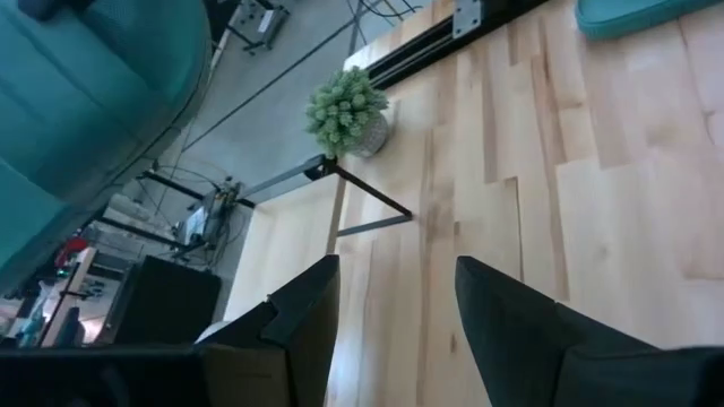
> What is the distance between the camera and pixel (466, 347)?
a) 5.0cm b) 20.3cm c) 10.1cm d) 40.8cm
d
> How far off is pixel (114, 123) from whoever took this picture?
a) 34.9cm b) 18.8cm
b
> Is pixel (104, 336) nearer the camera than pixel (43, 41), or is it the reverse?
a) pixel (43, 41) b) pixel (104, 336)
a
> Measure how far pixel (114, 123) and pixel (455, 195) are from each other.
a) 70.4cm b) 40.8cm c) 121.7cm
b
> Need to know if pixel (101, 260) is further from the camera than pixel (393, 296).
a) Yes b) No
a
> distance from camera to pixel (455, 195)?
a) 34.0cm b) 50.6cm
b
